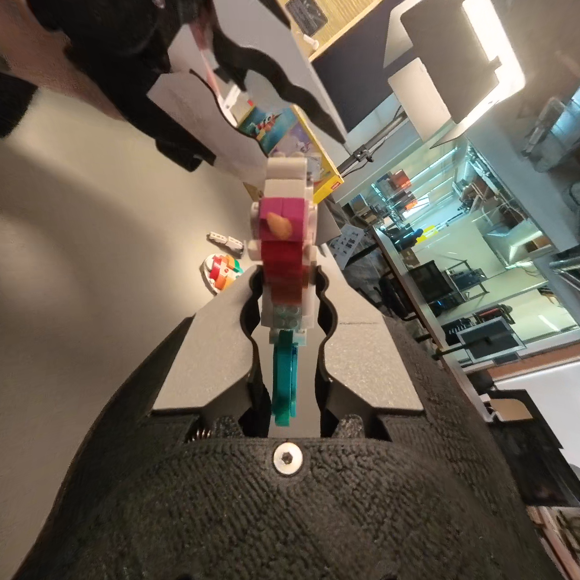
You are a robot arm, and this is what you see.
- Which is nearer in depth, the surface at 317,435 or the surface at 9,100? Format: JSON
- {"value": "surface at 9,100"}
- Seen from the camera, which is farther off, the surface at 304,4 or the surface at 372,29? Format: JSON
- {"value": "surface at 372,29"}
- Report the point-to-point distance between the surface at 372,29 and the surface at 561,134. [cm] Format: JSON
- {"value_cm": 307.0}
